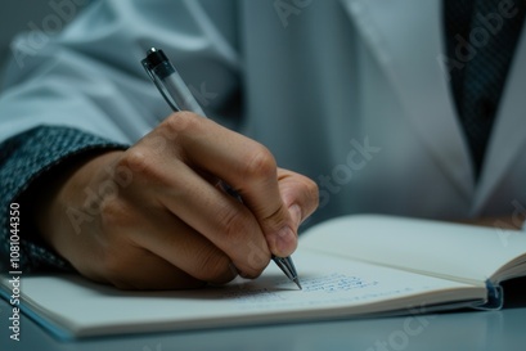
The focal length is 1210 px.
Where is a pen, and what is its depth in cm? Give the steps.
Position in the image: (187, 102)
Opposite edges: (148, 50), (300, 287)
Size in pixels = √((300 − 148)² + (287 − 50)²) = 282 px
Real size ≈ 13.0 cm
Distance from the camera = focal length × real size / size in pixels = 1210 × 13.0 / 282 = 55.8 cm
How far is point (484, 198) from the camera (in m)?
0.814
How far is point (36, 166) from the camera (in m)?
0.632
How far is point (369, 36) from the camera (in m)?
0.815
